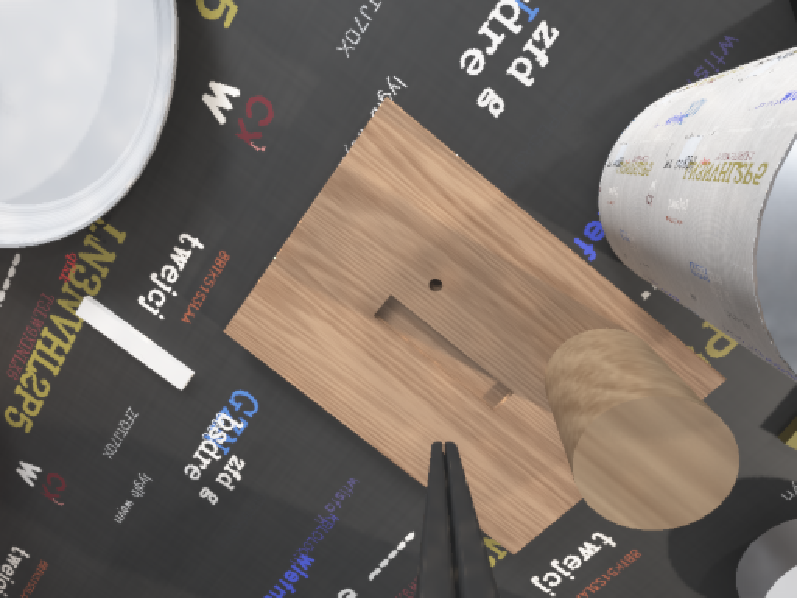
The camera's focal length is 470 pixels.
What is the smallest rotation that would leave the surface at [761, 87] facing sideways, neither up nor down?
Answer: 0°
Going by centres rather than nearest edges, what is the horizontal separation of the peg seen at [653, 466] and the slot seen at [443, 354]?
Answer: 6.3 cm
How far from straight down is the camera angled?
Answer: 18°
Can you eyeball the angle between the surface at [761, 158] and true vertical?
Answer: 0°
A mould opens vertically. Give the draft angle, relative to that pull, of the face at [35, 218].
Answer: 62°
